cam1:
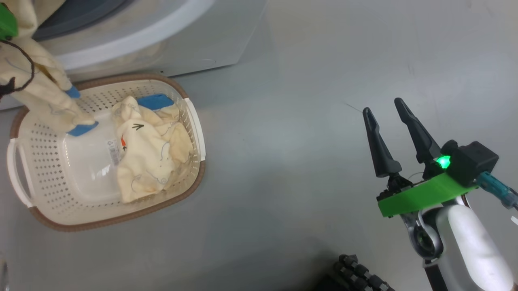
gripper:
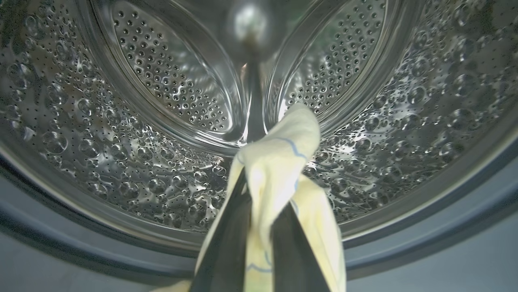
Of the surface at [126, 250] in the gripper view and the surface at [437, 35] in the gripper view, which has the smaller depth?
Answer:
surface at [126, 250] in the gripper view
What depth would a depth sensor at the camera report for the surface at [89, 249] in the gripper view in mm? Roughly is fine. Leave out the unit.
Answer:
127
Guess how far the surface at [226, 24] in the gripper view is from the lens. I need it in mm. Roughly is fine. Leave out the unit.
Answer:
287
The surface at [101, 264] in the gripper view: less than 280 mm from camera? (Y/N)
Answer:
Y
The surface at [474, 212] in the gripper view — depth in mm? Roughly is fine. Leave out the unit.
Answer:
130
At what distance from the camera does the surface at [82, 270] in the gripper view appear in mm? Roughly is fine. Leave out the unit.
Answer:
114
